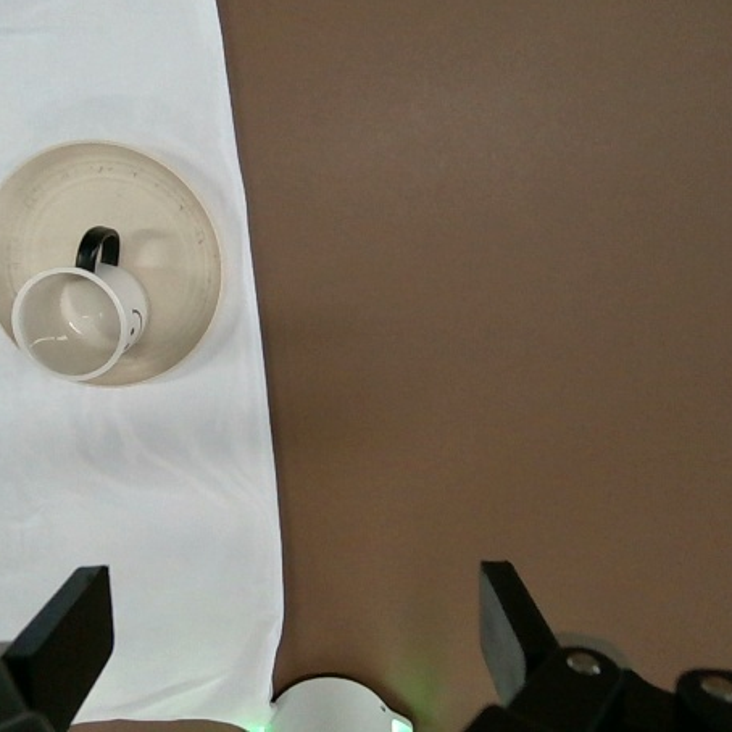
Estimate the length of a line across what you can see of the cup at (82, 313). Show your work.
True size ≈ 11.1 cm
Endpoints: (31, 356), (130, 273)
Size in pixels = √((130 - 31)² + (356 - 273)²) = 129 px
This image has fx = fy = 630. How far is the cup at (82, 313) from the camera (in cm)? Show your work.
Depth = focal length · true size / size in pixels = 630 · 11.1 / 129 = 54.2 cm
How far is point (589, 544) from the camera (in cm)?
65.3
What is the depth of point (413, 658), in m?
0.686
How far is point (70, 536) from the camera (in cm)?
65.8
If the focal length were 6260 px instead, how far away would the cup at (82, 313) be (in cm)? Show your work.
Depth = focal length · true size / size in pixels = 6260 · 11.1 / 129 = 538.7 cm
